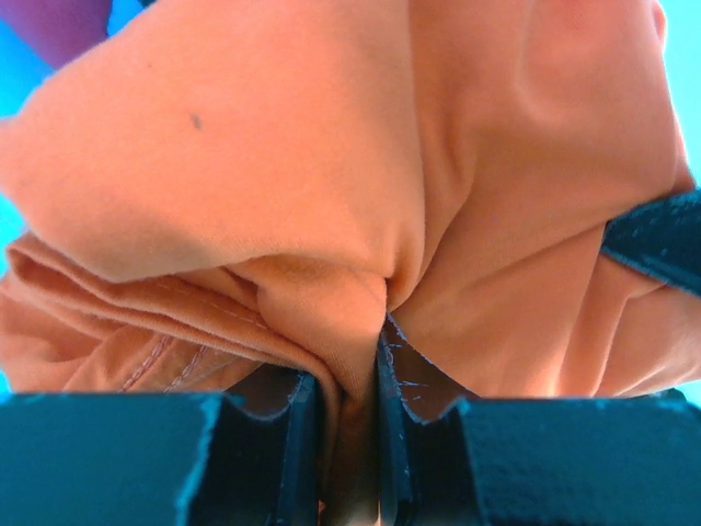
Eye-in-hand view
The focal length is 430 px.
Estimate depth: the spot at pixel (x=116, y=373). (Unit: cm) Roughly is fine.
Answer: 10 cm
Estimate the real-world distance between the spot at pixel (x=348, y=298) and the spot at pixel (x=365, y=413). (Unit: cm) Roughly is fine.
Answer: 3 cm
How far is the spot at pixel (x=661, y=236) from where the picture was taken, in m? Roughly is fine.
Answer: 0.12 m
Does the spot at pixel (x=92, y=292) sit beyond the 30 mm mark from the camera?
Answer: yes
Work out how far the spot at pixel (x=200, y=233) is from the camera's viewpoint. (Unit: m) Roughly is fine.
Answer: 0.07 m
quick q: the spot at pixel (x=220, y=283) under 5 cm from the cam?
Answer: no
